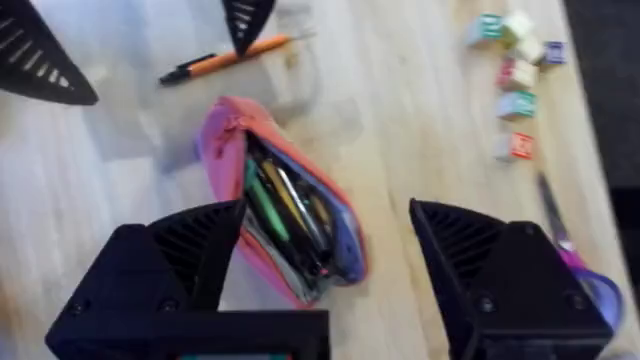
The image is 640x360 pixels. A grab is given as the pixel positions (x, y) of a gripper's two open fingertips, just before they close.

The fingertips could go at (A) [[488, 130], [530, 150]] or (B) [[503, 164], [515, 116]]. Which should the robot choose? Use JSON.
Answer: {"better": "A", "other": "blocked"}

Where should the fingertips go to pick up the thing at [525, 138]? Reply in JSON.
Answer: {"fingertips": [[488, 146], [524, 164]]}

